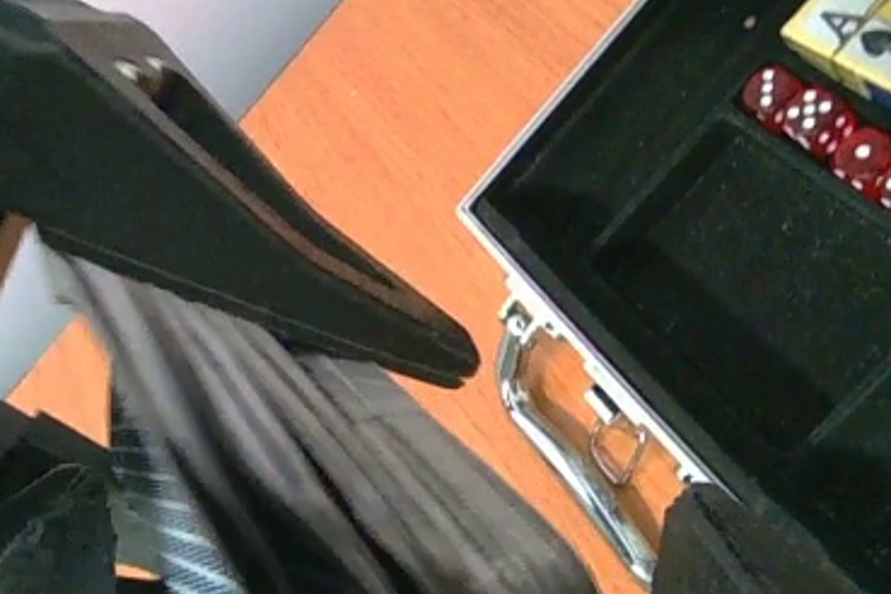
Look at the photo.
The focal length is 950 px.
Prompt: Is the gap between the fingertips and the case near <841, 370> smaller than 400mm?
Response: Yep

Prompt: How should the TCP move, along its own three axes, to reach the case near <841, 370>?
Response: 130mm to the right, 99mm down, 149mm forward

